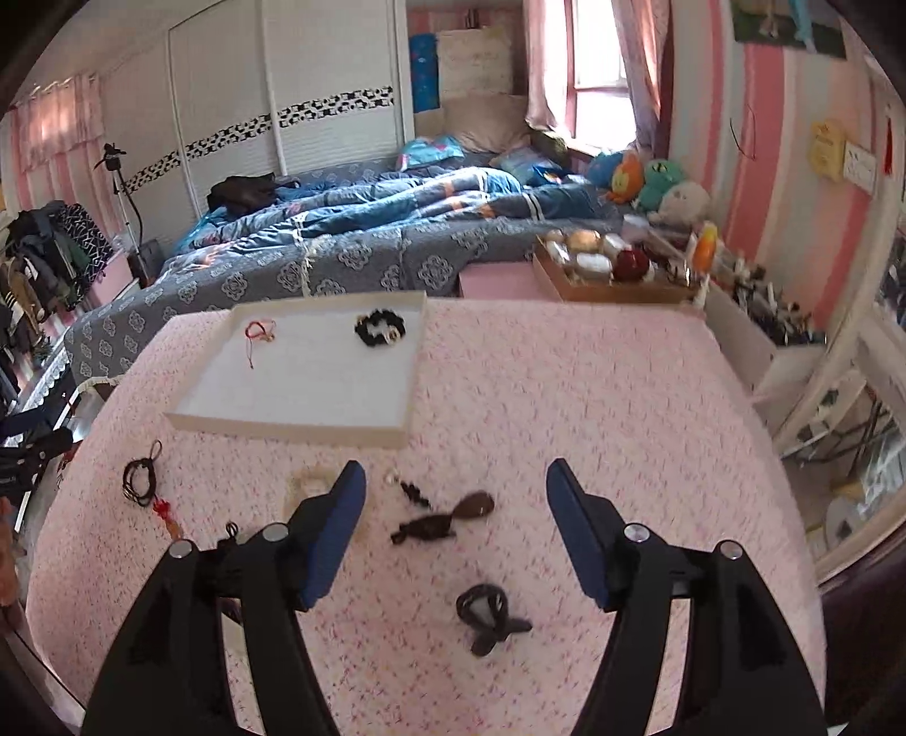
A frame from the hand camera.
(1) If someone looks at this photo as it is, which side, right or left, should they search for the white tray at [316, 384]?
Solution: left
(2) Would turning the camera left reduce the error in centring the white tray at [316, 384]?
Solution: yes
